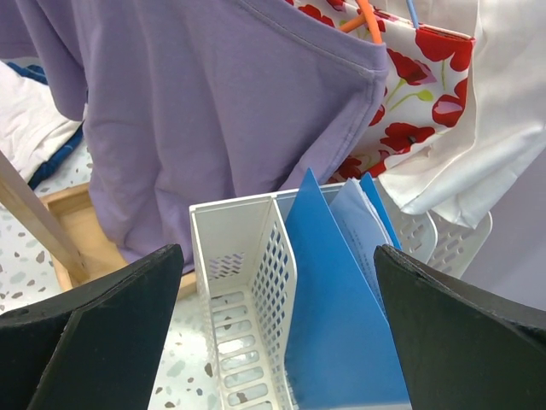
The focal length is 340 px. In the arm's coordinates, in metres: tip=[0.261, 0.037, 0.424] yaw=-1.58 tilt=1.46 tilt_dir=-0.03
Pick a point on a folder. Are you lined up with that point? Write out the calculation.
Folder: at (341, 325)
Spot straight below the gripper: (234, 373)
Gap right in the image ≈ 0.084 m
Gap up in the image ≈ 0.011 m
Image right, in the arm's axes = (cos(yaw), sin(yaw)) = (cos(-1.58), sin(-1.58)) = (-0.009, -1.000)
Image up, in the arm's axes = (-sin(yaw), cos(yaw)) = (1.000, -0.009)
Move = gap right · image right + gap up · image up = 0.084 · (-0.009, -1.000) + 0.011 · (1.000, -0.009) = (0.010, -0.084) m
Target = tip + move = (0.261, 0.037) + (0.010, -0.084) = (0.271, -0.047) m
Length of the move = √(0.010² + (-0.084)²) = 0.085 m
Lined up (within 0.02 m)? 0.085 ≥ 0.02, so no
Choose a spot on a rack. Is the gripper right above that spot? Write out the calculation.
Rack: at (248, 283)
Spot straight below the gripper: (234, 373)
Gap right in the image ≈ 0.012 m
Gap up in the image ≈ 0.130 m
Image right, in the arm's axes = (cos(yaw), sin(yaw)) = (cos(-1.58), sin(-1.58)) = (-0.009, -1.000)
Image up, in the arm's axes = (-sin(yaw), cos(yaw)) = (1.000, -0.009)
Move = gap right · image right + gap up · image up = 0.012 · (-0.009, -1.000) + 0.130 · (1.000, -0.009) = (0.130, -0.013) m
Target = tip + move = (0.261, 0.037) + (0.130, -0.013) = (0.391, 0.024) m
Length of the move = √(0.130² + (-0.013)²) = 0.131 m
Lined up (within 0.02 m)? 0.131 ≥ 0.02, so no
